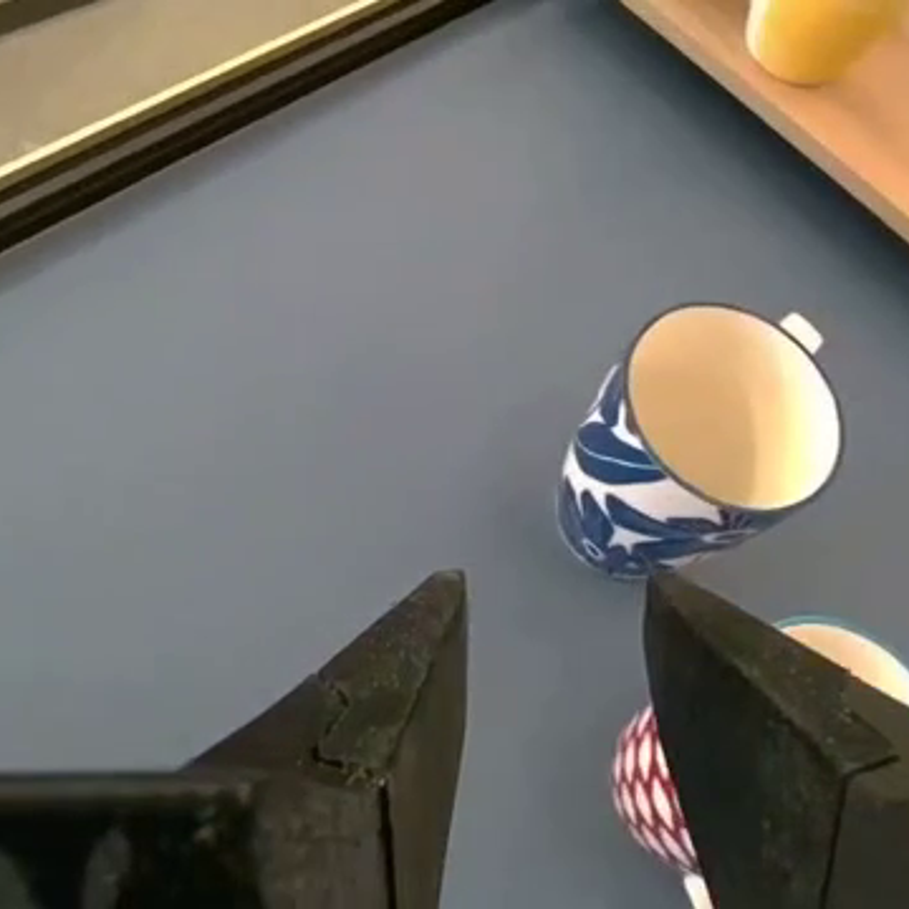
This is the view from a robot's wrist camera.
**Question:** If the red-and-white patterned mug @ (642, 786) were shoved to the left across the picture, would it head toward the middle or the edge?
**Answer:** the middle

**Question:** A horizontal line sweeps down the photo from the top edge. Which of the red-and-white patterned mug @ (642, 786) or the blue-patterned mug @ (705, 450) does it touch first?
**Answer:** the blue-patterned mug

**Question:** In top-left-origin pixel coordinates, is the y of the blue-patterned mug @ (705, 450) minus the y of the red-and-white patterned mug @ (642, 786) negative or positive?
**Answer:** negative

